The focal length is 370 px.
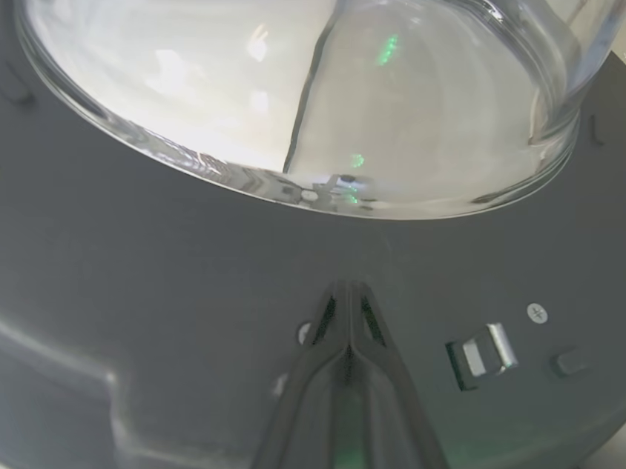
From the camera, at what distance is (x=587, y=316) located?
12.5 cm

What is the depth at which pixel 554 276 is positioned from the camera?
13.0 cm

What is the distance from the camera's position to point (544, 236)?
14.0 centimetres

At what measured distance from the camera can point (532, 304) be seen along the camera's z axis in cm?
12.5

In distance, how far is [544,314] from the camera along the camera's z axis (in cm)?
12.3

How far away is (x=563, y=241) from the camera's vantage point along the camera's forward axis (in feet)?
0.457

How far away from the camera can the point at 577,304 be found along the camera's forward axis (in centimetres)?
12.6
